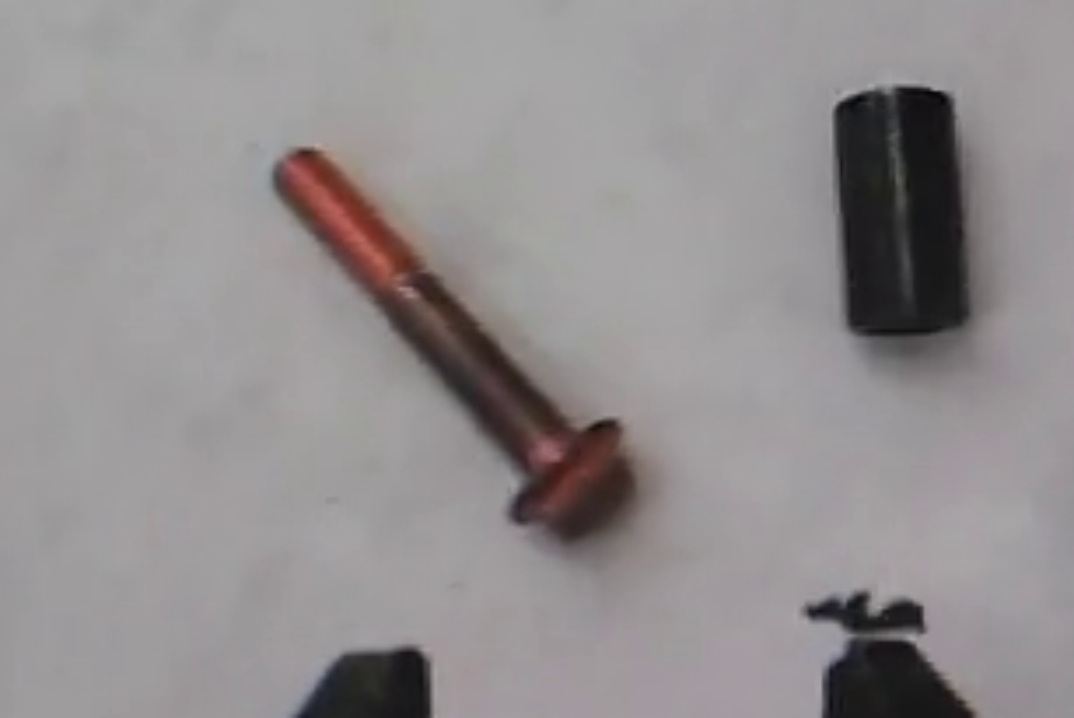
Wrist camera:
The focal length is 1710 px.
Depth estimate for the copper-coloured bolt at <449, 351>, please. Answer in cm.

The copper-coloured bolt at <449, 351> sits about 24.0 cm away.

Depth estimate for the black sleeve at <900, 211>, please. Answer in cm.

The black sleeve at <900, 211> sits about 24.0 cm away.

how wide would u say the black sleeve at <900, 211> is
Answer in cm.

It measures about 1.7 cm.

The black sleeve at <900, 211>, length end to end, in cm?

Around 3.5 cm long.

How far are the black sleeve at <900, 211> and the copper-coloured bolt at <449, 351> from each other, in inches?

Somewhere around 2.6 in.

